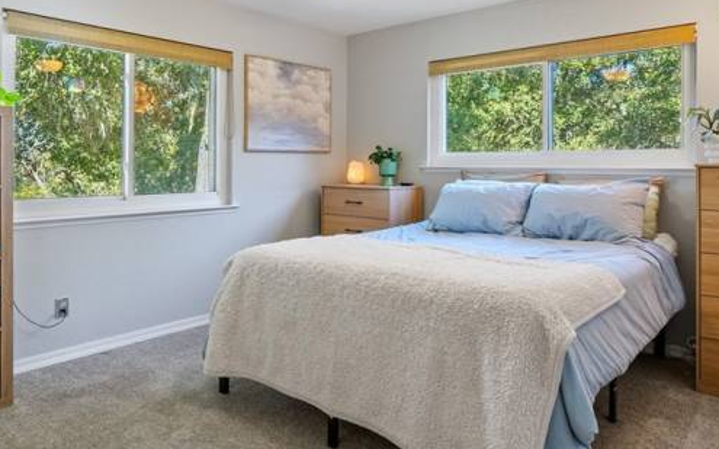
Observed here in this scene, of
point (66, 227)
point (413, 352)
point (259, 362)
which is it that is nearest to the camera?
point (413, 352)

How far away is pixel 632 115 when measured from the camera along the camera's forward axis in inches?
138

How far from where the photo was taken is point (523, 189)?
3393 mm

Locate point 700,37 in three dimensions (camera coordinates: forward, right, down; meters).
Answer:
(3.11, 1.91, -1.06)

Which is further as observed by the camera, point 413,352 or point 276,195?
point 276,195

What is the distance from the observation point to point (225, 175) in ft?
12.8

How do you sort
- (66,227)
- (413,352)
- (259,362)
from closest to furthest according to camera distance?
(413,352), (259,362), (66,227)

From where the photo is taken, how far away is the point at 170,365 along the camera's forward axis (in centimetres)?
303

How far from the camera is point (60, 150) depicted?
3062 mm

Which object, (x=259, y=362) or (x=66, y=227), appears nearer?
(x=259, y=362)

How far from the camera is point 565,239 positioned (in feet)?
10.0

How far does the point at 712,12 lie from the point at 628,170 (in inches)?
38.0

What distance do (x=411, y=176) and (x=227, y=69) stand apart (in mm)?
1667

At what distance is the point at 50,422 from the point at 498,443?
1876 millimetres

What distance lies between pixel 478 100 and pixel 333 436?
2.81m

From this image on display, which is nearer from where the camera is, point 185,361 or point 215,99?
point 185,361

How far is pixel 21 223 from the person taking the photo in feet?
9.25

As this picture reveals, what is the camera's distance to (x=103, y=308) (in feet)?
10.7

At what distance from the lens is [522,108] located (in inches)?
155

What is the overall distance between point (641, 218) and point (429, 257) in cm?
138

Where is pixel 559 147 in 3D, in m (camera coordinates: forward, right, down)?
(3.79, 1.36, -0.54)

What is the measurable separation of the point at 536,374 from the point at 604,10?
8.88 ft

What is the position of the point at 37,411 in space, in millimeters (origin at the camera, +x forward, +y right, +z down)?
(2446, -1442, 830)
